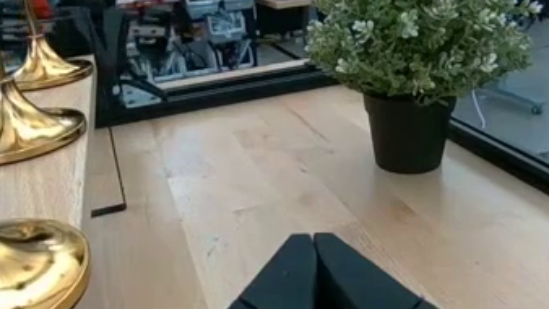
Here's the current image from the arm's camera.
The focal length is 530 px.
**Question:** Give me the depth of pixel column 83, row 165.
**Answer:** 22.8cm

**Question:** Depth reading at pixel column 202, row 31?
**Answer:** 252.2cm

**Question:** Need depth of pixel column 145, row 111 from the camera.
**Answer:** 73.8cm

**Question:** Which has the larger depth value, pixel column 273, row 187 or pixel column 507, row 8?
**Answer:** pixel column 273, row 187

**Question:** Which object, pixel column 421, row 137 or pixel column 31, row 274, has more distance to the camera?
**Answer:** pixel column 421, row 137

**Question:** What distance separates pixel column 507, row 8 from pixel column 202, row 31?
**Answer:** 221.8cm

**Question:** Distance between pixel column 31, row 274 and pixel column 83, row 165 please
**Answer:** 9.9cm

